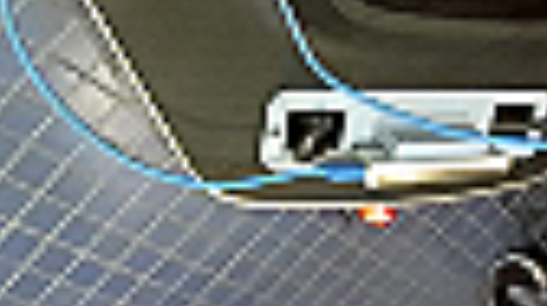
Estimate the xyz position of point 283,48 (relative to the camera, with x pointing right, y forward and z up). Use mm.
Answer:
(5, 323, 59)

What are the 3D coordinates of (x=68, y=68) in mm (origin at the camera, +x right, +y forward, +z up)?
(-222, 618, 92)

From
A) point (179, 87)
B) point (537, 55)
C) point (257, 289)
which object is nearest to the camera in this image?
point (179, 87)

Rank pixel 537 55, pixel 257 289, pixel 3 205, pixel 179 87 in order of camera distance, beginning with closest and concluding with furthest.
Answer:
1. pixel 179 87
2. pixel 537 55
3. pixel 3 205
4. pixel 257 289

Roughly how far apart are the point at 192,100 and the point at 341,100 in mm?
92

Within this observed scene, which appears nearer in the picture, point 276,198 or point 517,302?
point 276,198

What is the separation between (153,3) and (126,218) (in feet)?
1.633

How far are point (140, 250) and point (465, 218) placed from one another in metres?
0.546

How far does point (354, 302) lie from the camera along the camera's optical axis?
39.34 inches

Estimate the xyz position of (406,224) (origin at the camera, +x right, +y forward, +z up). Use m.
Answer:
(0.214, 0.945, -0.114)

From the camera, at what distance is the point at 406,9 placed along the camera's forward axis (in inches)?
12.57

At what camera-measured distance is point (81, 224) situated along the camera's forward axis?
0.720m

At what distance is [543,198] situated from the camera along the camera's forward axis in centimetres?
104.0

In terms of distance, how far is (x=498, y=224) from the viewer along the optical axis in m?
1.034

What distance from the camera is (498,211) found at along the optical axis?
1.016 metres

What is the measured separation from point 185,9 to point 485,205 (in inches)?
32.48

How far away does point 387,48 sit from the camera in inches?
13.70

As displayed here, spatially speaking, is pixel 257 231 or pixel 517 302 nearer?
pixel 257 231

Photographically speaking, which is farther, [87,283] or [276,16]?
[87,283]

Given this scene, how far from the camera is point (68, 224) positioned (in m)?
0.713

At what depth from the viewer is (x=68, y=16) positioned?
1.935ft

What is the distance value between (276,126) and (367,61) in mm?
68

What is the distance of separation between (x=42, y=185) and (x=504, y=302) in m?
0.868
